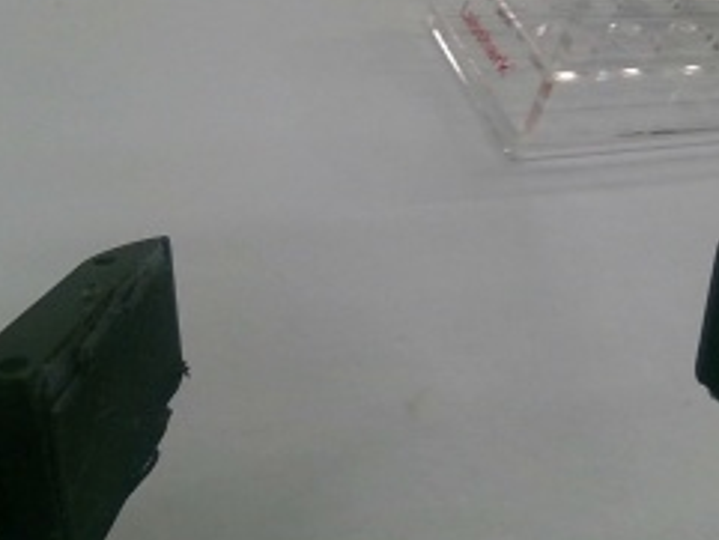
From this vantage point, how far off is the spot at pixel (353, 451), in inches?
5.4 inches.
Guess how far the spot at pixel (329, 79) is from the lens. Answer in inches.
8.5 inches.
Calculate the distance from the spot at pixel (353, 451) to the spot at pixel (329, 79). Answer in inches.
5.1 inches.
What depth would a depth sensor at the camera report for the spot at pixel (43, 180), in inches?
6.7 inches.
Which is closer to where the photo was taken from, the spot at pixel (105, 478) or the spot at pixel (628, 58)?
The spot at pixel (105, 478).
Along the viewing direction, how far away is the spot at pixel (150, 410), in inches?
3.4 inches.
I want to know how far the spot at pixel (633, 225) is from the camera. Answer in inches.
7.7 inches.
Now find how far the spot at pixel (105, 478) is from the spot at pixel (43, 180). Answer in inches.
4.8 inches.
